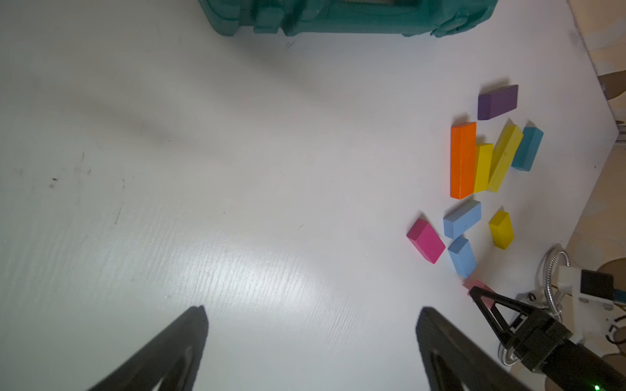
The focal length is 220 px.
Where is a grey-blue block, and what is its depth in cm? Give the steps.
Pixel: (466, 215)
Edges: (444, 232), (480, 206)
Size in the image = √((480 − 444)² + (232 − 206)²) = 44 px
Physical size ≈ 6.5 cm
Distance from the camera = focal length × physical size ÷ size in the image = 220 × 6.5 ÷ 44 = 32.5 cm
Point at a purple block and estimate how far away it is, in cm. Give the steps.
Pixel: (496, 102)
Edges: (494, 90), (502, 113)
Size in the image = √((502 − 494)² + (113 − 90)²) = 24 px
Physical size ≈ 3.2 cm
Distance from the camera = focal length × physical size ÷ size in the image = 220 × 3.2 ÷ 24 = 29.3 cm
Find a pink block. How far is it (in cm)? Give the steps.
Pixel: (422, 235)
Edges: (417, 248), (436, 233)
Size in the image = √((436 − 417)² + (248 − 233)²) = 24 px
Physical size ≈ 3.2 cm
Distance from the camera = focal length × physical size ÷ size in the image = 220 × 3.2 ÷ 24 = 29.3 cm
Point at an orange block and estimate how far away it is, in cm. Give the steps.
Pixel: (464, 132)
Edges: (462, 198), (463, 123)
Size in the image = √((463 − 462)² + (198 − 123)²) = 75 px
Physical size ≈ 9.2 cm
Distance from the camera = focal length × physical size ÷ size in the image = 220 × 9.2 ÷ 75 = 27.0 cm
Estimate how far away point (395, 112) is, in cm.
23.1
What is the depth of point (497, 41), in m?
0.273
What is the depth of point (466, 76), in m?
0.264
